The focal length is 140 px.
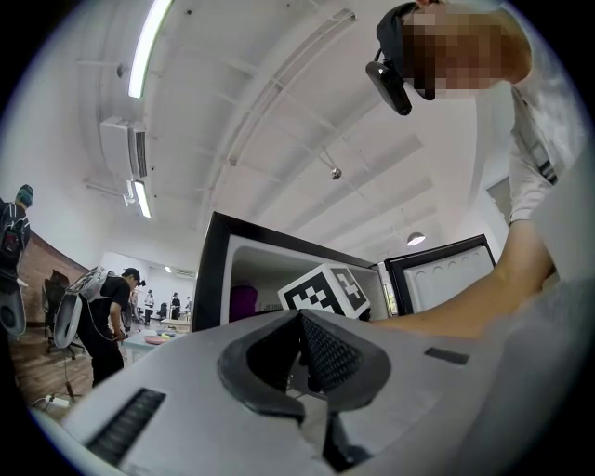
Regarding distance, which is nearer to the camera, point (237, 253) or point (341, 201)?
point (237, 253)

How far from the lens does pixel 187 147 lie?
1899mm

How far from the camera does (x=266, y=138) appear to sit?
2.161 meters

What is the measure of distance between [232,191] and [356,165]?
2862 millimetres

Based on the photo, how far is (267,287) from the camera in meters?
0.347

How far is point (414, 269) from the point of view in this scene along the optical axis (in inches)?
12.42

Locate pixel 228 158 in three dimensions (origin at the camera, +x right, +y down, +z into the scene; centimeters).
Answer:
(-130.1, -147.0, 225.7)

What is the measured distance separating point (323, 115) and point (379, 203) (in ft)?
8.636

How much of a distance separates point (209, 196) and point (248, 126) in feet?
6.180

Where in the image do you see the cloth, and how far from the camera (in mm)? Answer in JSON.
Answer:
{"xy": [243, 302], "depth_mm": 228}

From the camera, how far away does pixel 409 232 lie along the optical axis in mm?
4065

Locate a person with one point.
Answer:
(110,321)

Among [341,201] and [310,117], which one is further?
[341,201]

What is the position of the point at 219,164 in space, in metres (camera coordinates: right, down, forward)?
(-1.520, -1.425, 2.342)

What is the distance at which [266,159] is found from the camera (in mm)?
2528

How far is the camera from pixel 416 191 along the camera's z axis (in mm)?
3078

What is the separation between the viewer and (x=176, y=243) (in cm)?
346.8

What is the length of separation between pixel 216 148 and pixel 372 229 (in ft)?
14.922
